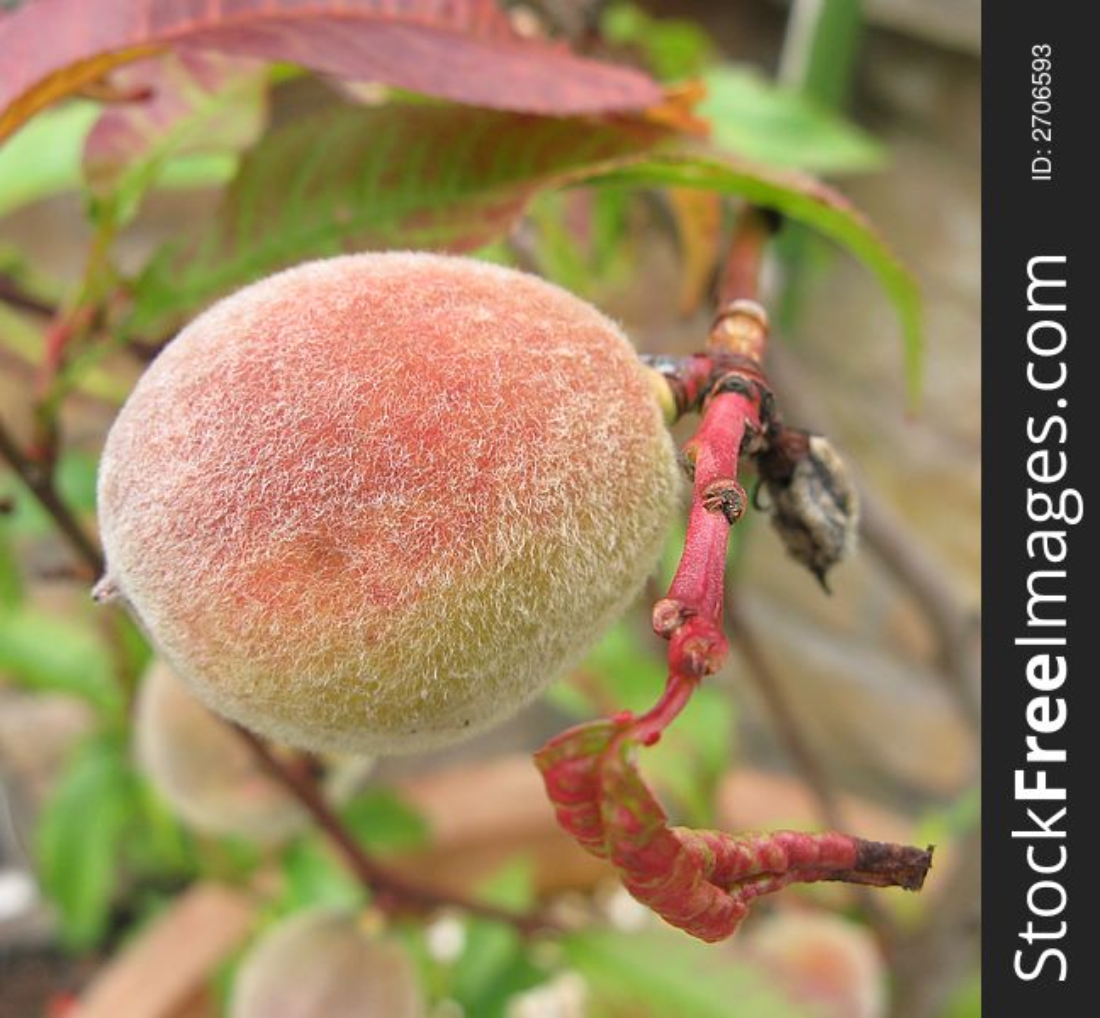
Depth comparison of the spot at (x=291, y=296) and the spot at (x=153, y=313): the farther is the spot at (x=153, y=313).
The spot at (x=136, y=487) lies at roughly 11.7 centimetres from the camera.
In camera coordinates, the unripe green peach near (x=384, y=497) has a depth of 11.2 centimetres.
